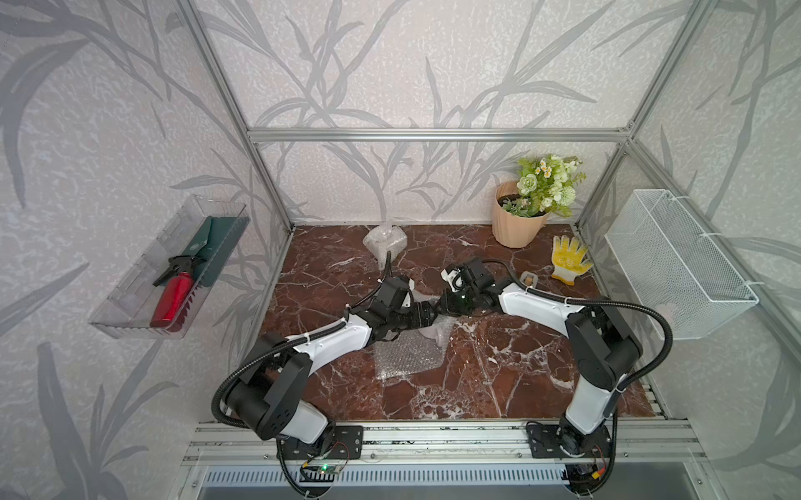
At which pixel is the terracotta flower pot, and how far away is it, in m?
(505, 223), 1.051 m
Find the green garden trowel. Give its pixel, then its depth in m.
(216, 240), 0.740 m
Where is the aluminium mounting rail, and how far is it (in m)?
(486, 443), 0.765 m
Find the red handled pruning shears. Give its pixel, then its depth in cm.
(176, 283), 62.1 cm
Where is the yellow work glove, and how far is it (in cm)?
(567, 259), 111.4 cm
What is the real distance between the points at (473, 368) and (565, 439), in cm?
27.6
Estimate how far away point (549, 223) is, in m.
1.279
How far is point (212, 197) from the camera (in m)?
0.838
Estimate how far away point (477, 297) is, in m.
0.718
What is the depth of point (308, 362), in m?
0.454
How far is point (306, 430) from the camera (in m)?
0.592
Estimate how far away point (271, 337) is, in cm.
47.5
